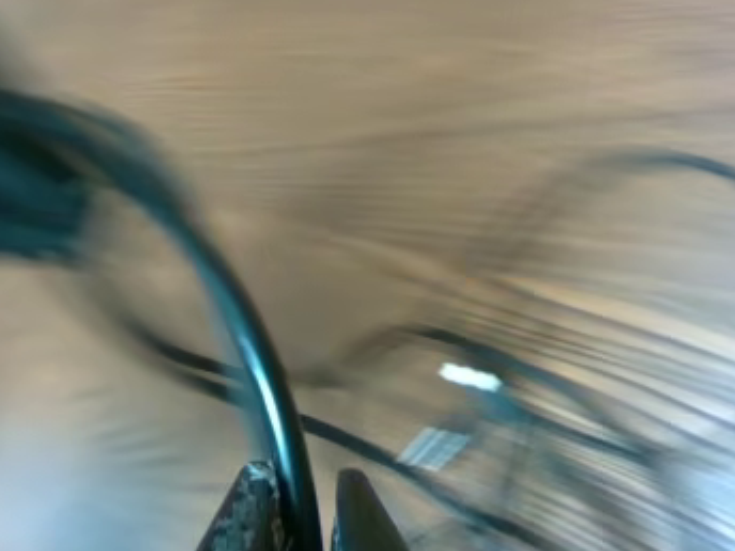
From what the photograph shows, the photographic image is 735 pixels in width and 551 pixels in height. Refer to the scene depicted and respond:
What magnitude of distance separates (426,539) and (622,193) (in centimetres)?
18.3

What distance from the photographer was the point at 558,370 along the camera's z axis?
31.3 centimetres

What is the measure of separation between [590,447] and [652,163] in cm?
12.8

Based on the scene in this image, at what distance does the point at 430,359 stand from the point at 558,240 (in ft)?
0.283

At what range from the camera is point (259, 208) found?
47.3cm

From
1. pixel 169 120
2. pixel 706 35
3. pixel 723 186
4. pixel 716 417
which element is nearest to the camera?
pixel 716 417

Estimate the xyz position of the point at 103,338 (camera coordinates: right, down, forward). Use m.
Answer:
(-0.211, 0.050, 0.542)

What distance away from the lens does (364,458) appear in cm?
36.2

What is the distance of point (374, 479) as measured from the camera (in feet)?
1.161

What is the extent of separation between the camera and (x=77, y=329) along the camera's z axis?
1.869ft

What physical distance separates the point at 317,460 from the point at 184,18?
17.21 inches

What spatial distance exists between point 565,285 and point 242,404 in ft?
0.689

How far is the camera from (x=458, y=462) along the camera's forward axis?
330 millimetres

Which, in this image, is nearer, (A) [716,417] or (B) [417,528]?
(A) [716,417]

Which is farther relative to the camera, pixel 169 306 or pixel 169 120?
pixel 169 120

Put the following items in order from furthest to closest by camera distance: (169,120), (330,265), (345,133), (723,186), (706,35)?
(169,120) > (345,133) > (330,265) > (706,35) > (723,186)

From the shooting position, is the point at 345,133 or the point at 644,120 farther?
the point at 345,133

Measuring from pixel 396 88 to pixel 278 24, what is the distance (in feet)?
0.497

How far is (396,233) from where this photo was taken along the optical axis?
0.392 m

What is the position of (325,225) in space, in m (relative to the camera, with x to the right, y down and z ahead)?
(-0.026, -0.031, 0.428)

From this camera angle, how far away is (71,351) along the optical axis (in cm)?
56.6

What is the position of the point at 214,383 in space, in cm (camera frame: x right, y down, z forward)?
(-9.9, 7.0, 44.7)

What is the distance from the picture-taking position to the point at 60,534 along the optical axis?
0.500 metres
